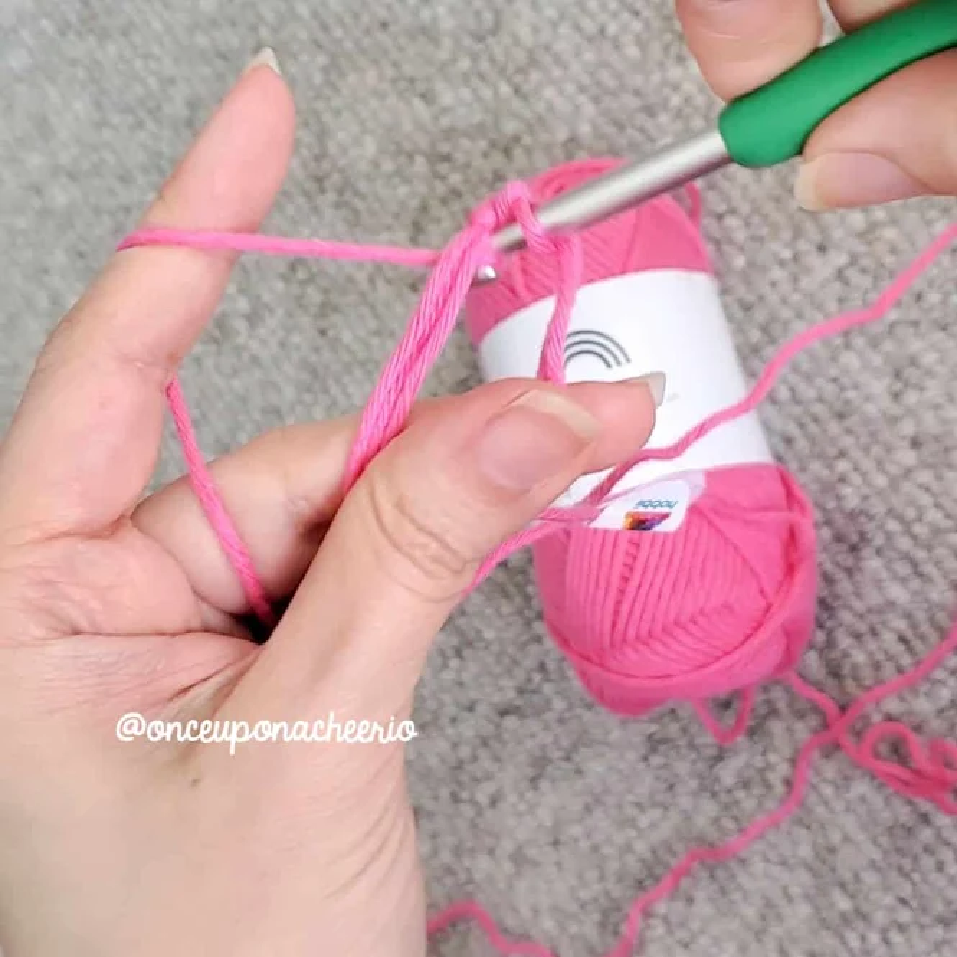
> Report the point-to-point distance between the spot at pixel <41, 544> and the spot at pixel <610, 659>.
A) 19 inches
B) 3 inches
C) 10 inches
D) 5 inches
D
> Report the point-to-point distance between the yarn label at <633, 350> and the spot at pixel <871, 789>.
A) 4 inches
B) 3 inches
A
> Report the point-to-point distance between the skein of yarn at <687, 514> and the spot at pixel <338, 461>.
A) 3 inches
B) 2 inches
A
